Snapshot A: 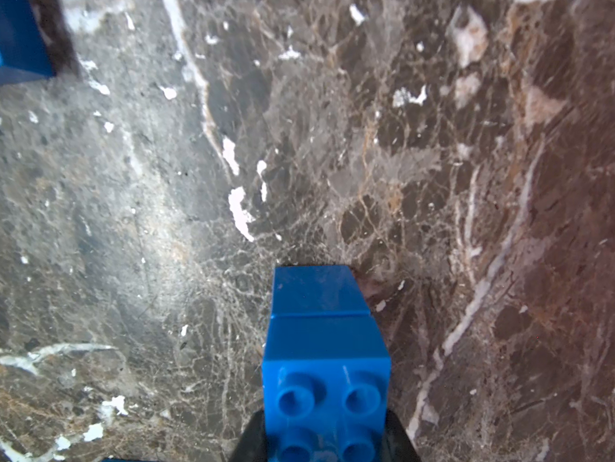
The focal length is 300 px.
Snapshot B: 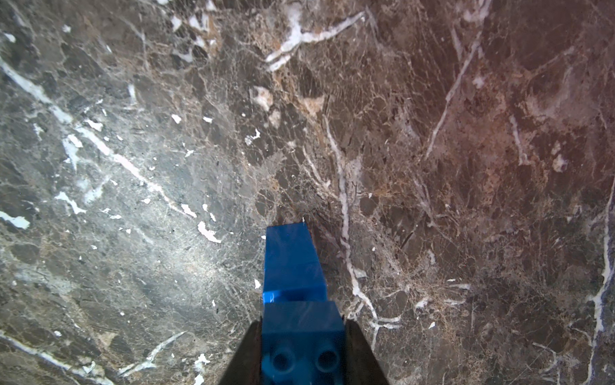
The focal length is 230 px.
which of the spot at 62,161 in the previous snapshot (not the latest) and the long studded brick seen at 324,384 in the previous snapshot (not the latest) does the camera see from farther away spot at 62,161 in the previous snapshot (not the latest)
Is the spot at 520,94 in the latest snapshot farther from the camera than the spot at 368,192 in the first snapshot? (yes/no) Yes
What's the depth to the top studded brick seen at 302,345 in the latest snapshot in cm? 8.3
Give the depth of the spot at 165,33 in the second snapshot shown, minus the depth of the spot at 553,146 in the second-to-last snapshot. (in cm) 2.7
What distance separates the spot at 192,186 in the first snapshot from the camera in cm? 12.5
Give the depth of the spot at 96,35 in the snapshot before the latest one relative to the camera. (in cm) 11.3
